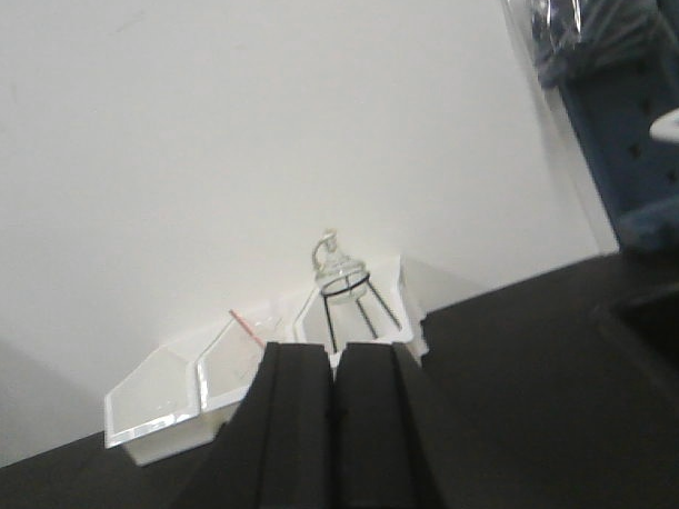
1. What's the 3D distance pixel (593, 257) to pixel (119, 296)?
80.8 centimeters
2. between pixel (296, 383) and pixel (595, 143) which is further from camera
pixel (595, 143)
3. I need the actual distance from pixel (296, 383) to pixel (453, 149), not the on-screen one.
81.0 centimeters
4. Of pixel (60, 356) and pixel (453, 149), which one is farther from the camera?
pixel (60, 356)
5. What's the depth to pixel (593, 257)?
86.2 centimeters
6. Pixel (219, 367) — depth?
81.9 centimeters
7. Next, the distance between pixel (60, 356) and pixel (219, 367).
41.7 centimeters
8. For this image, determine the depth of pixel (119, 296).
100.2 centimeters
